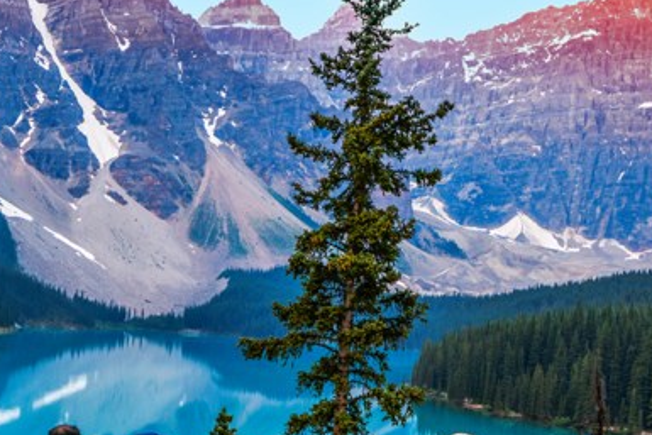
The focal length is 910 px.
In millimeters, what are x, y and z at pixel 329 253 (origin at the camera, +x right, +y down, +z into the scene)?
(34, 701, 17451)

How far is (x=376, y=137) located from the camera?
17.2 metres

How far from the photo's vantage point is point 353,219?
55.1 ft

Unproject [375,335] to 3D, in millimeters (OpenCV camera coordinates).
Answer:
(852, 2138, 16271)

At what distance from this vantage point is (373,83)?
1842 cm

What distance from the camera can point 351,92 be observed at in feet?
61.7

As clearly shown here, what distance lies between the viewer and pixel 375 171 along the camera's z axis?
1699cm

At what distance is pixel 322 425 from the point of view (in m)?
16.8

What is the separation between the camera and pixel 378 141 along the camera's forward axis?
56.3ft

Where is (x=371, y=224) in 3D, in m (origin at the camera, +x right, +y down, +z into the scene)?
(0.79, 0.15, 16.59)

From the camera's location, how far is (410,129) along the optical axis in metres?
17.8

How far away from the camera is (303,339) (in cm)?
1702
